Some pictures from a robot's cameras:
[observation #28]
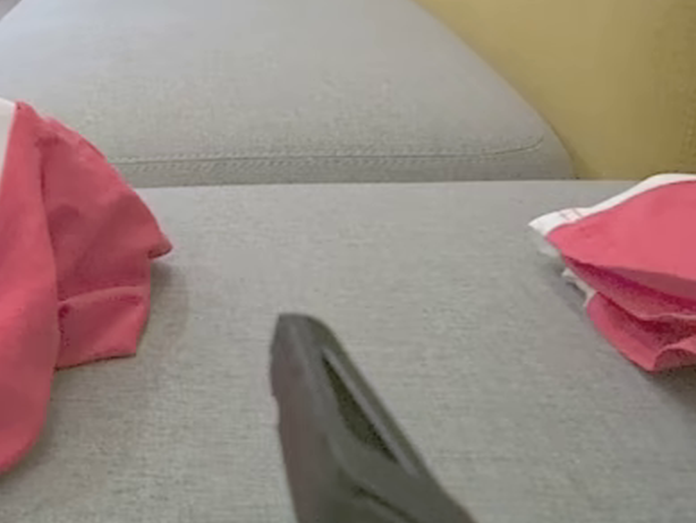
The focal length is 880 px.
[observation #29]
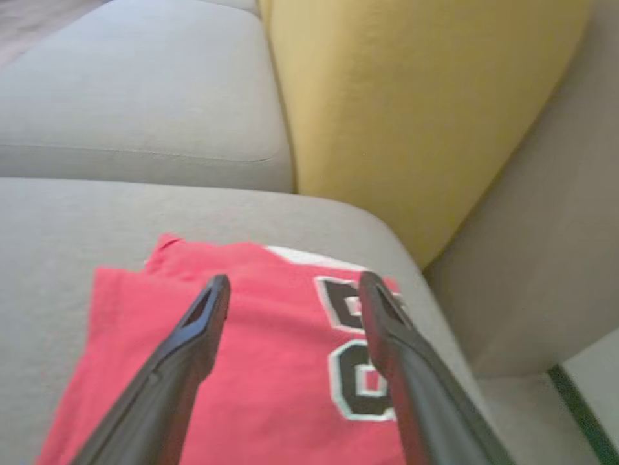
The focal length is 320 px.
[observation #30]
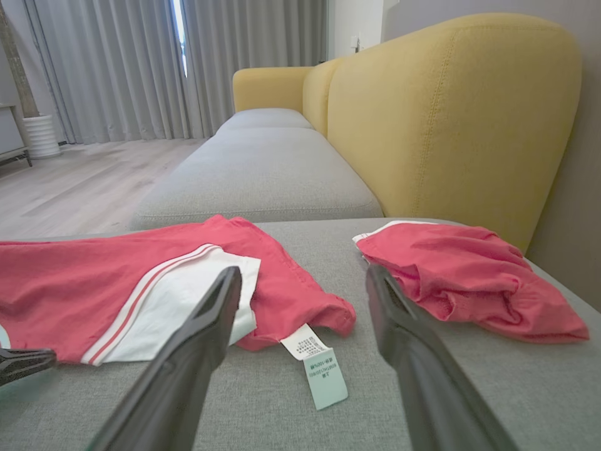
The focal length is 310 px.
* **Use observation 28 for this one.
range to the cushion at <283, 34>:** 84.7 cm
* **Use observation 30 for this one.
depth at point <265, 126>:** 162.3 cm
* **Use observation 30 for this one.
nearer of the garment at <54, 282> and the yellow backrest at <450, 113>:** The garment
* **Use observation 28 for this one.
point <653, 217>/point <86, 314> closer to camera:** Point <86, 314>
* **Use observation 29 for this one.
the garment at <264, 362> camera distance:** 16.9 cm
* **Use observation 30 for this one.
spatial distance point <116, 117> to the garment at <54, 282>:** 389.1 cm
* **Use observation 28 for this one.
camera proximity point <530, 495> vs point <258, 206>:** Point <530, 495>
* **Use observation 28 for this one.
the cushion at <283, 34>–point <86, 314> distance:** 59.1 cm
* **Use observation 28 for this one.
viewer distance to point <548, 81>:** 81.4 cm
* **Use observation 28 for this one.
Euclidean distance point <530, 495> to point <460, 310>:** 10.1 cm
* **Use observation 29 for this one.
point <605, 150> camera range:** 40.9 cm
